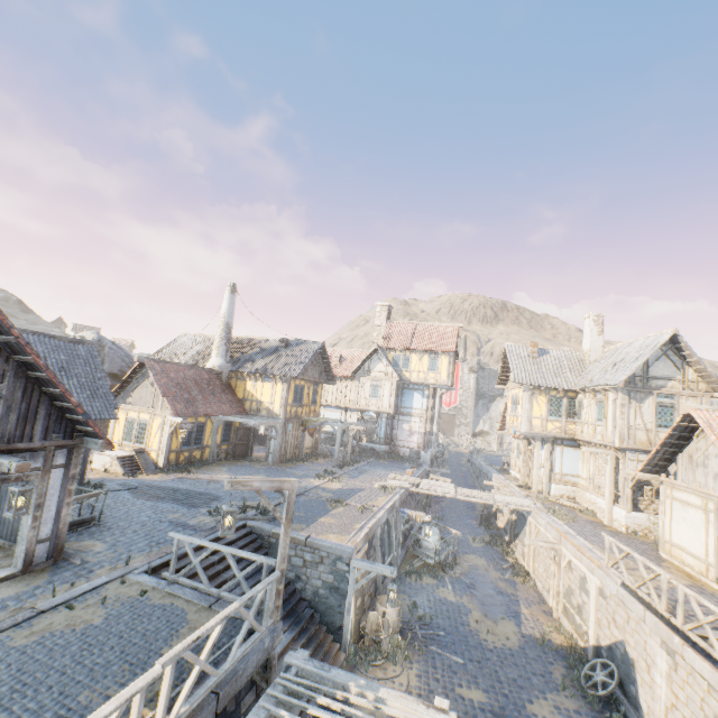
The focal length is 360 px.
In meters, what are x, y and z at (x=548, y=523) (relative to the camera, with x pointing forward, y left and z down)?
(17.36, -9.14, 7.95)

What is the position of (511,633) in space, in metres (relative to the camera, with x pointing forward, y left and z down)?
(13.74, -5.82, 10.50)

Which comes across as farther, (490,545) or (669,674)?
(490,545)

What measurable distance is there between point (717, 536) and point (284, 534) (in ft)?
47.9

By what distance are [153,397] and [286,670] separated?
16.6 meters

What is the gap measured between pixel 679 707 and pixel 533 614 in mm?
7018

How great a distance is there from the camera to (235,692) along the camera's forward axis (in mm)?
6180

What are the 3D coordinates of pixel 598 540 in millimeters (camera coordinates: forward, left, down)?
(15680, -10461, 7913)

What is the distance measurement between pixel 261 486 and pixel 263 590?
75.8 inches

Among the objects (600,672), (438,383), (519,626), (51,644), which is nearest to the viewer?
(51,644)

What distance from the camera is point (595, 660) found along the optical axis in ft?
38.7

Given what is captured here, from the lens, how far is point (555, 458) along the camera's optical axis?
22875mm

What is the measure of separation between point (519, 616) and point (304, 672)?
12.3 m

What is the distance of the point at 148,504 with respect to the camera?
13.8 metres

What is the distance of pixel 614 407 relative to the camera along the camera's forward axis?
1830cm

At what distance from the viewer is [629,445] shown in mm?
17703

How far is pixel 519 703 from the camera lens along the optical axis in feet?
34.1

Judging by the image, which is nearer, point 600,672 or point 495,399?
point 600,672

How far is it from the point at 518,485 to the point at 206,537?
21610 millimetres

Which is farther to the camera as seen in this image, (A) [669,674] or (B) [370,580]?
(B) [370,580]

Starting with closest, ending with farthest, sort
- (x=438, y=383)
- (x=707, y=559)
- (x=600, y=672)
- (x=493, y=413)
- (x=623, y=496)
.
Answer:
(x=600, y=672) → (x=707, y=559) → (x=623, y=496) → (x=438, y=383) → (x=493, y=413)

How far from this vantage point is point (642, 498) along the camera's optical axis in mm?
17531

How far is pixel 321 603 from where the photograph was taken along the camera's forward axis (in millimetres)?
11906
